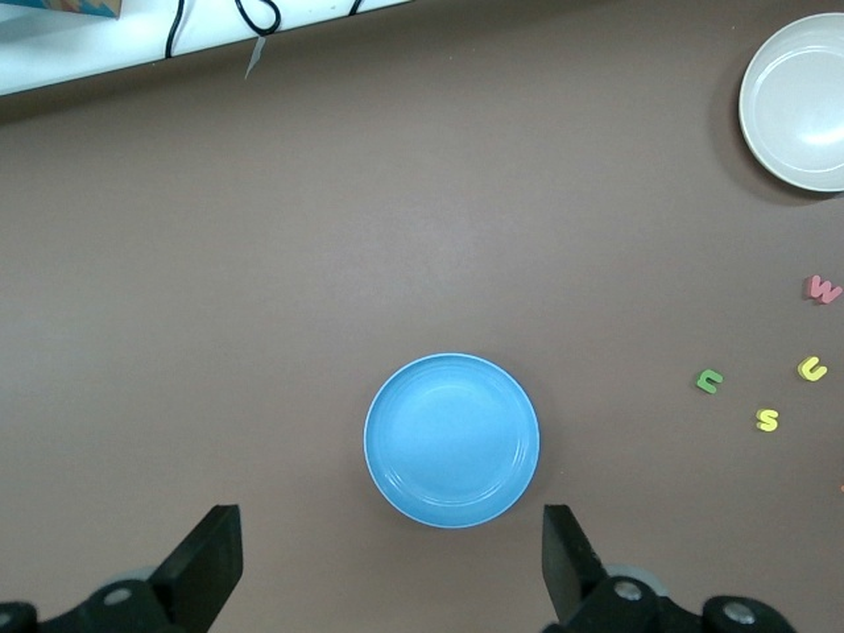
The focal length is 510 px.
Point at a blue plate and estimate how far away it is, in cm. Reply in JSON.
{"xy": [452, 427], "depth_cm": 59.1}
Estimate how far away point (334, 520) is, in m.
0.603
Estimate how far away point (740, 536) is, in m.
0.583
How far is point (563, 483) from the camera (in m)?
0.592
